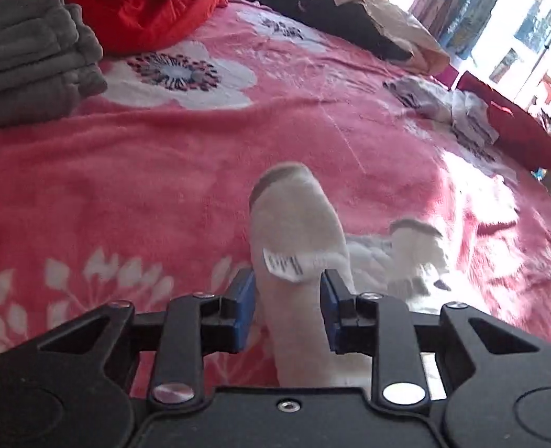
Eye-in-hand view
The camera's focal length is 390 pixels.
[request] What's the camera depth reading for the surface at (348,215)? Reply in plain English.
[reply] It's about 14 in away.
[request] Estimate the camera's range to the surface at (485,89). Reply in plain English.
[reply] Its depth is about 31 in.
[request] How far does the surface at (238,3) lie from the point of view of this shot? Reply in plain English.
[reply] Looks like 32 in.
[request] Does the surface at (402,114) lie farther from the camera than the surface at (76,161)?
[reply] yes
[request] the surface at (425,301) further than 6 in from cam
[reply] yes
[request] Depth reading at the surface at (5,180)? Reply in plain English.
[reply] I'd estimate 8 in.
